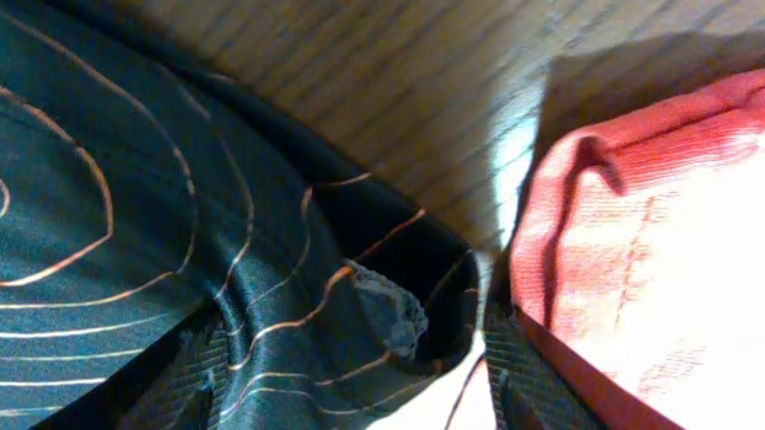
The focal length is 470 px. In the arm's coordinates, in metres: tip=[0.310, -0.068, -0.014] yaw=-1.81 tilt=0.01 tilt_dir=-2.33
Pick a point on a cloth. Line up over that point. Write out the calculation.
Cloth: at (667, 262)
Going straight down, the gripper lands at: (353, 339)
Error right in the image ≈ 0.057 m
Error up in the image ≈ 0.021 m
Image right, in the arm's axes = (cos(yaw), sin(yaw)) = (cos(-1.81), sin(-1.81)) = (-0.237, -0.972)
Image up, in the arm's axes = (-sin(yaw), cos(yaw)) = (0.972, -0.237)
Move = error right × image right + error up × image up = 0.057 × (-0.237, -0.972) + 0.021 × (0.972, -0.237) = (0.007, -0.060) m
New position = tip + move = (0.310, -0.068) + (0.007, -0.060) = (0.317, -0.128) m
Length of the move = √(0.007² + (-0.060)²) = 0.060 m
Lined up to begin with (within 0.02 m)? 0.060 ≥ 0.02, so no
